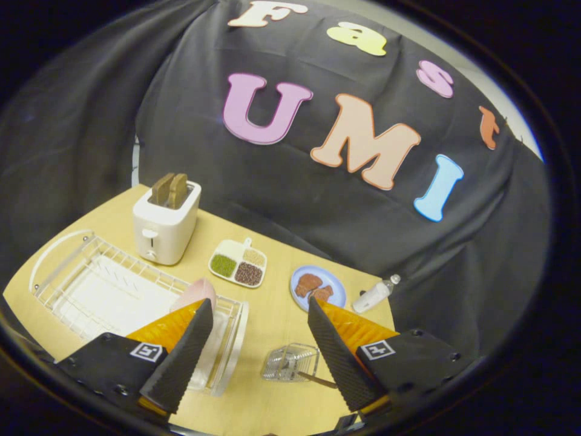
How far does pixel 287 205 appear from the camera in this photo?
2.826 ft

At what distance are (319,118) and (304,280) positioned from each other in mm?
666

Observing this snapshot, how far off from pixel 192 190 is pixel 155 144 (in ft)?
1.679

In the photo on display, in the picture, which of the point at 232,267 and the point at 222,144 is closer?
the point at 232,267

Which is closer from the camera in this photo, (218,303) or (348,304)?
(218,303)

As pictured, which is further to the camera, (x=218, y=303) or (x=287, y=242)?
(x=287, y=242)

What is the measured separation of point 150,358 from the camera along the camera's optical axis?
0.042 meters

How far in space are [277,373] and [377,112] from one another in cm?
94.9

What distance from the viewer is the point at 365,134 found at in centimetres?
66.5

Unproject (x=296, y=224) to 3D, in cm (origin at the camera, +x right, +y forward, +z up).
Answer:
(2.7, 89.8, -3.3)

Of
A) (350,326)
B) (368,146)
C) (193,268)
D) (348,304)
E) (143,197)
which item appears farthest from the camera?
(368,146)

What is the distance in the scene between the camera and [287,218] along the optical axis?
2.923ft

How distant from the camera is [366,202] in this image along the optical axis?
794 mm

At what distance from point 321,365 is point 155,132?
1.220 metres

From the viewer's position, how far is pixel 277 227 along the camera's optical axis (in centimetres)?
92.3

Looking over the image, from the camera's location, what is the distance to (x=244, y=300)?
47.5 cm

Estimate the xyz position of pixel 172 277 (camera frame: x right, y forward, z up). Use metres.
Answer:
(-0.291, 0.411, -0.169)

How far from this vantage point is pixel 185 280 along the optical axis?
17.61 inches

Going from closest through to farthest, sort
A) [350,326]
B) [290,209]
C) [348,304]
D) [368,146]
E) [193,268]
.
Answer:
[350,326] < [193,268] < [348,304] < [368,146] < [290,209]

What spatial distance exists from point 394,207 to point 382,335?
816mm

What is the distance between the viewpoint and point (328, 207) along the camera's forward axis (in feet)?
2.734

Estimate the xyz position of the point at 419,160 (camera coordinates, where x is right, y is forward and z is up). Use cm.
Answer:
(55.2, 67.0, 27.9)

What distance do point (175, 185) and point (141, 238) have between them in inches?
7.14
